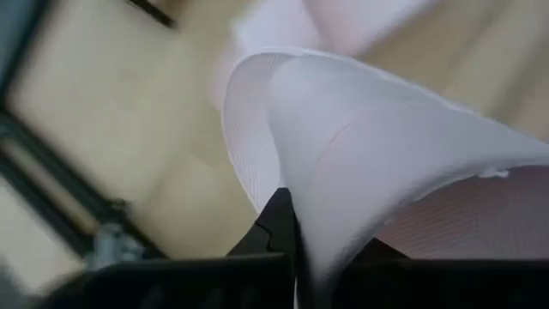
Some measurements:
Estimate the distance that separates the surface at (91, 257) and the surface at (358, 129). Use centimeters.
Straight line: 38.3 cm.
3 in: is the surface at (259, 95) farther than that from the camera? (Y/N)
Y
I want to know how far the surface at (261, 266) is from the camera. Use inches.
The camera is 1.4 in from the surface at (261, 266).
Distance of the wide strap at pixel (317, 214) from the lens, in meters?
Estimated at 0.078 m.
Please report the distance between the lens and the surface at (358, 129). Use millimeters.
The camera is 87 mm from the surface at (358, 129).
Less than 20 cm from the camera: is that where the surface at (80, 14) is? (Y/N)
N
